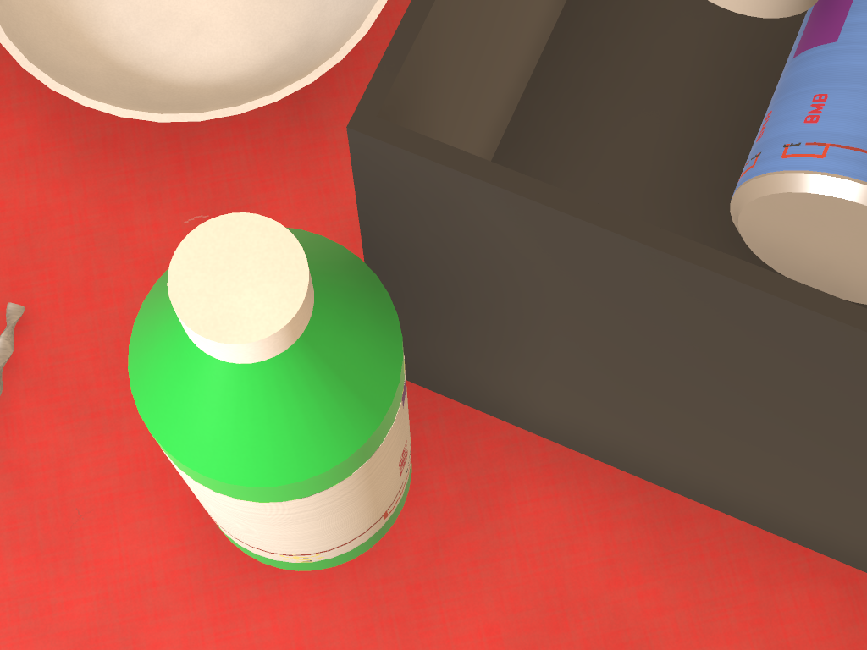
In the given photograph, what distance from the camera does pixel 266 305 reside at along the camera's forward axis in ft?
0.98

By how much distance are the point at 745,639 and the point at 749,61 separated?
7.90 inches

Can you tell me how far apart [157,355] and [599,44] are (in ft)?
0.78

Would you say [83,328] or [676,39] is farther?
[676,39]

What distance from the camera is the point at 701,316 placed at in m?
0.32

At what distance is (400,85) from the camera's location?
0.32 metres

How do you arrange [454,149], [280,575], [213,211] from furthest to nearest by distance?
1. [213,211]
2. [280,575]
3. [454,149]

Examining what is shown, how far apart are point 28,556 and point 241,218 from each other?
0.19m

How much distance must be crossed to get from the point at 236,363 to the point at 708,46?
26.0cm

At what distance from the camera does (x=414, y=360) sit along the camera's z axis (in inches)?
17.43

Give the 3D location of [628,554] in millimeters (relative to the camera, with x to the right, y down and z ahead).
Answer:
(61, 72, 447)

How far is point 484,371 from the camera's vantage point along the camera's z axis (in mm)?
422

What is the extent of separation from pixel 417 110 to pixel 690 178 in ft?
0.55

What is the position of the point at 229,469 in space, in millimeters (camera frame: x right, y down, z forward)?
(-48, 34, 335)

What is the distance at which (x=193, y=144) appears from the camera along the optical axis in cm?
49.5

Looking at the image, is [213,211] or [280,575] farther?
[213,211]

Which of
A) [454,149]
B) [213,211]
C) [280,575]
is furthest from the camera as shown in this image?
[213,211]

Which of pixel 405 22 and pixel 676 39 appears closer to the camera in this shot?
pixel 405 22

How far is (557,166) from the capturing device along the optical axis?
48.9cm

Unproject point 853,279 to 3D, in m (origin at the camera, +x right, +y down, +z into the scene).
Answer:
(0.133, -0.014, 0.450)

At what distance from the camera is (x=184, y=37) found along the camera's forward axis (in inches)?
19.88

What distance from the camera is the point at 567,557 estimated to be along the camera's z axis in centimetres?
44.6

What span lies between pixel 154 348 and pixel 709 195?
0.737ft
